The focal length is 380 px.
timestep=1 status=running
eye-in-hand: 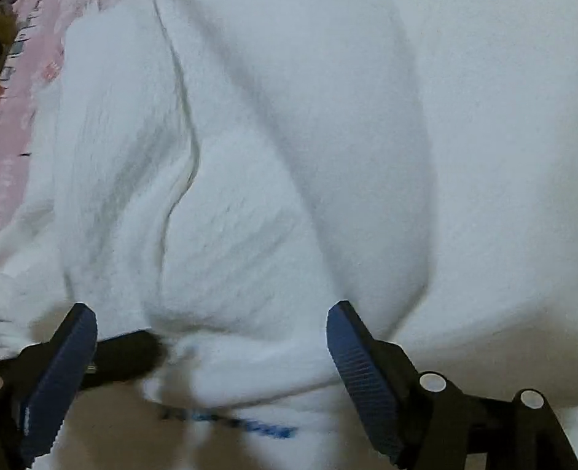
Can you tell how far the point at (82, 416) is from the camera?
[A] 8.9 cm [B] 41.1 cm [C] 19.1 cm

[C]

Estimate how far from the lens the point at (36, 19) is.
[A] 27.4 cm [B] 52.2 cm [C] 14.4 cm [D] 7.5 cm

[B]

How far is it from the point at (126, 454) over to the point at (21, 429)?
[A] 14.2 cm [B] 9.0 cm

[A]

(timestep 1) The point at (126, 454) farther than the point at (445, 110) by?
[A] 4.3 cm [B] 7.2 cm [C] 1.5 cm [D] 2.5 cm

[A]

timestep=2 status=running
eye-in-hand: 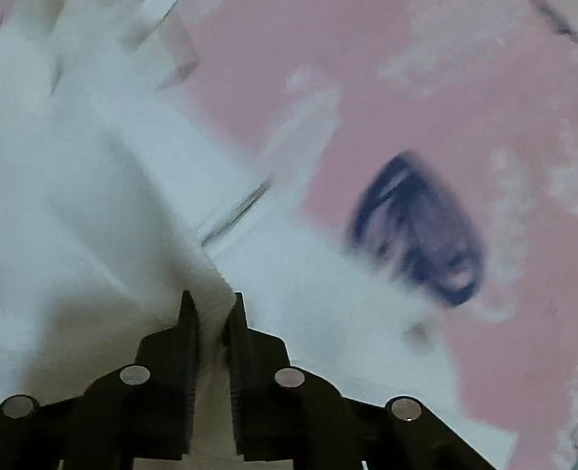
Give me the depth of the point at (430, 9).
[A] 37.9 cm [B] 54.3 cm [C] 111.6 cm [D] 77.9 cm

[A]

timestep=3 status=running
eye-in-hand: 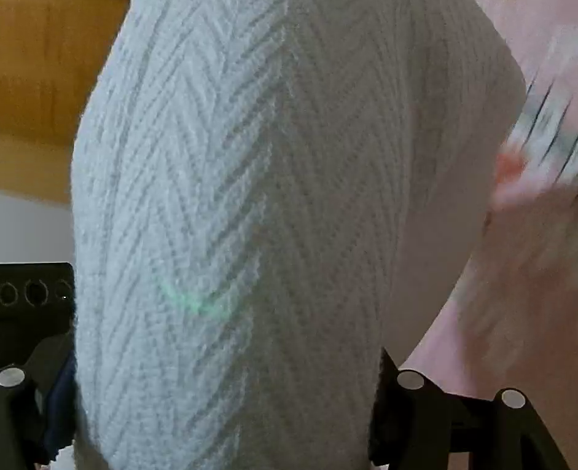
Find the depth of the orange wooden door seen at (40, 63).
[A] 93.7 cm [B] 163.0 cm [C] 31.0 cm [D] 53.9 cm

[B]

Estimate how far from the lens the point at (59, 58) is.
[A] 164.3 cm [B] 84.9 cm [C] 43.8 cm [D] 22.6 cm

[A]

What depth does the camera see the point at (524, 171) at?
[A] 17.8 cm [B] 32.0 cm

[B]

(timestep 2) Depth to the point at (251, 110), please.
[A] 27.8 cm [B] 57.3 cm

[A]

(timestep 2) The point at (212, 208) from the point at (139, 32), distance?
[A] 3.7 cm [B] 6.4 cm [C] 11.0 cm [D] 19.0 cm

[D]

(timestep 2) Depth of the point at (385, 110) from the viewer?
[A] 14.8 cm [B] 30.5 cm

[B]

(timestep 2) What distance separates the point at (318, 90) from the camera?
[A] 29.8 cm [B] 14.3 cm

[A]

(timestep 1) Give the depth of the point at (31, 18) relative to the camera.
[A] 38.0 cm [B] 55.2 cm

[B]

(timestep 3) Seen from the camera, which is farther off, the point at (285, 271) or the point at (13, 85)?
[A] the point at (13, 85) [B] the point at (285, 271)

[A]

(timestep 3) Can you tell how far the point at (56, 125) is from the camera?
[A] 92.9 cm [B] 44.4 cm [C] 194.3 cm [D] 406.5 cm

[C]

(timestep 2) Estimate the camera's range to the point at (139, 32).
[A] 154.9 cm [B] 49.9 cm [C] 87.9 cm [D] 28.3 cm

[D]

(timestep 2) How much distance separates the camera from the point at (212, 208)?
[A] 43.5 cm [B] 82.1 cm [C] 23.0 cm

[C]

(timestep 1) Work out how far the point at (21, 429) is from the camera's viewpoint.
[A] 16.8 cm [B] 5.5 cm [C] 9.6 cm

[B]

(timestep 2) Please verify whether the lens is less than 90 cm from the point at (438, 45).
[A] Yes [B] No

[A]

